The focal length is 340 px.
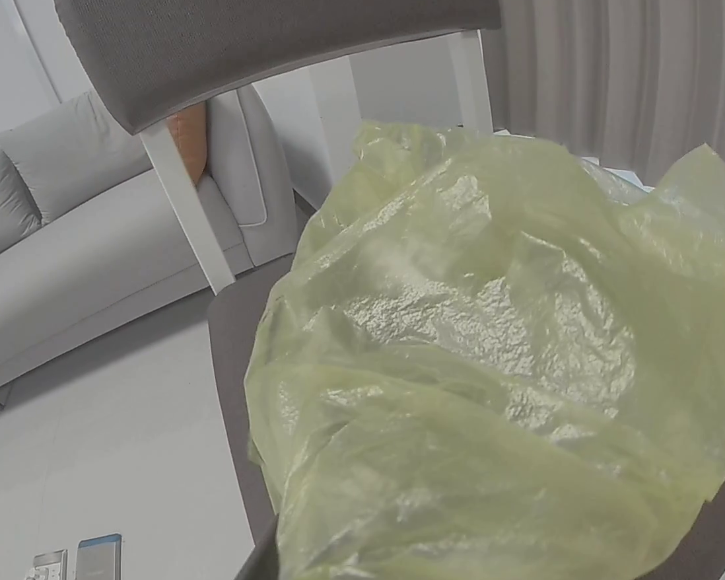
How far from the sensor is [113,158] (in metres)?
0.962

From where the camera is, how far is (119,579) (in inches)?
15.69

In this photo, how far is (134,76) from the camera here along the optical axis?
0.652 feet

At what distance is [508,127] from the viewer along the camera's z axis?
1.828m

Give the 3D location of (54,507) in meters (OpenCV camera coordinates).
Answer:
(-0.735, 0.516, 0.508)

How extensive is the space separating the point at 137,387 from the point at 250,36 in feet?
3.031

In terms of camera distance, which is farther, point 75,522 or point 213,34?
point 75,522

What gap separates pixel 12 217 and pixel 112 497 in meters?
1.106

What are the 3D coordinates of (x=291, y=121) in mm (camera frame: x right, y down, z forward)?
(-217, -561, 1064)

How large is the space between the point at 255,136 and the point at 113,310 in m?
0.622

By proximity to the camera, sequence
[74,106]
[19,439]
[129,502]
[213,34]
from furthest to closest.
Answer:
1. [74,106]
2. [19,439]
3. [129,502]
4. [213,34]

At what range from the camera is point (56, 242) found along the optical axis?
745mm

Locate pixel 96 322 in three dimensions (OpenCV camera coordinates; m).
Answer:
(-0.756, 0.075, 0.788)

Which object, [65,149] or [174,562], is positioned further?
[65,149]

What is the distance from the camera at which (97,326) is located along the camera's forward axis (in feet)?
2.612

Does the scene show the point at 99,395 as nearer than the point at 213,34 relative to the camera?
No

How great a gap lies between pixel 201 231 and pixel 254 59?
16.3 centimetres

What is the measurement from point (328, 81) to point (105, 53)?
2.438 ft

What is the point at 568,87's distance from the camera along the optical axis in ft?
4.460

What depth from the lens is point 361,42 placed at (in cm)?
26.5

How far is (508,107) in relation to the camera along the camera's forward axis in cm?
176.0

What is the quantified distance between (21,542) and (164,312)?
0.851m

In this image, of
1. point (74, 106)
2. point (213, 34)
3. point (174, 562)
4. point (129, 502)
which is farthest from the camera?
point (74, 106)
